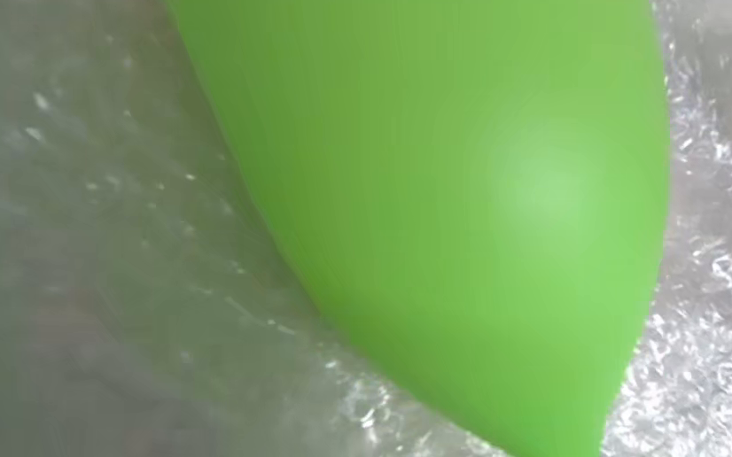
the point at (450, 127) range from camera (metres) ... 0.08
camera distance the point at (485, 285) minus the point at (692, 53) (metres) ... -0.06
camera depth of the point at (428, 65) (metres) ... 0.08
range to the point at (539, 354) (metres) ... 0.09
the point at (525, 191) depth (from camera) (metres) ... 0.08
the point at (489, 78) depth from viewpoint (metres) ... 0.08
